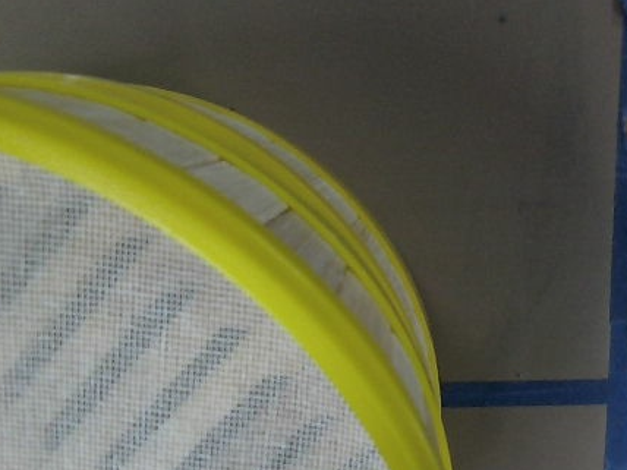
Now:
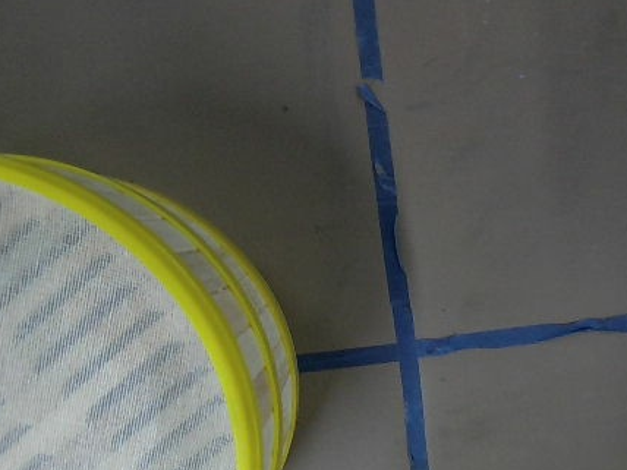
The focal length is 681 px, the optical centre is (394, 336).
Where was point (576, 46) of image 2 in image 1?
out of view
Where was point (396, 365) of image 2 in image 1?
[602, 409]
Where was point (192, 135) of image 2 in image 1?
[356, 49]
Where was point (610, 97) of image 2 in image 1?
out of view
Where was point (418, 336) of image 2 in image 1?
out of view
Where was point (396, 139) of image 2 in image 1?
out of view
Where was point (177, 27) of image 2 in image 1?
out of view
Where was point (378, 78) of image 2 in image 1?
out of view
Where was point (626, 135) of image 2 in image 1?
out of view
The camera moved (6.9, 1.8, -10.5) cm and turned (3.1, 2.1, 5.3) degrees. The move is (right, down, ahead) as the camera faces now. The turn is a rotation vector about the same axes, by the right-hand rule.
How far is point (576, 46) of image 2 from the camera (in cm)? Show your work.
Same point in image 1: out of view, so can't triangulate
Estimated depth ≈ 32.0 cm
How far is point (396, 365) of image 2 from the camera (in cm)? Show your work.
Same point in image 1: (602, 409)
Lens distortion: small
Corrected for the turn = (602, 409) rotated by (-3.1, -2.1, -5.3) degrees = (584, 427)
Disparity in x = 584 - 396 = 188 px
Pixels from centre = 584 - 394 = 190 px
Depth = (focal length · move right - pixels from centre · move ahead) / disparity = (681 · 6.9 - 190 · (-10.5)) / 188 = (4698.9 - (-1995)) / 188 = 6693.9 / 188 = 35.6 cm
